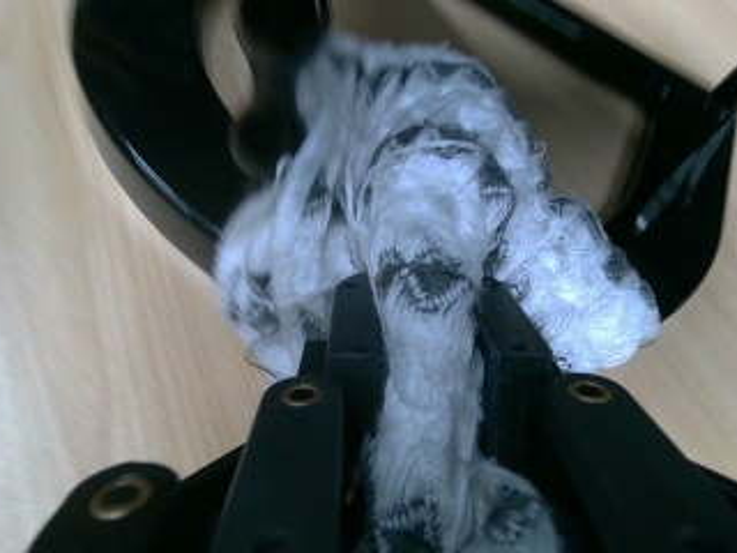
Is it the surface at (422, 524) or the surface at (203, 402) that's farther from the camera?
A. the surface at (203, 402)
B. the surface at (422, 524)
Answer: A. the surface at (203, 402)
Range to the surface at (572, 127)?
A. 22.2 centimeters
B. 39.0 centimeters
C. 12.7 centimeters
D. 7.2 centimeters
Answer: A. 22.2 centimeters
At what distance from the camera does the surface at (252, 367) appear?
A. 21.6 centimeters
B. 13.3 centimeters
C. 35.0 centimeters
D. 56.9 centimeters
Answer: B. 13.3 centimeters
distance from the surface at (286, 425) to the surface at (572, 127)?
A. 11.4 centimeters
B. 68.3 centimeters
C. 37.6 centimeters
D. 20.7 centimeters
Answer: D. 20.7 centimeters
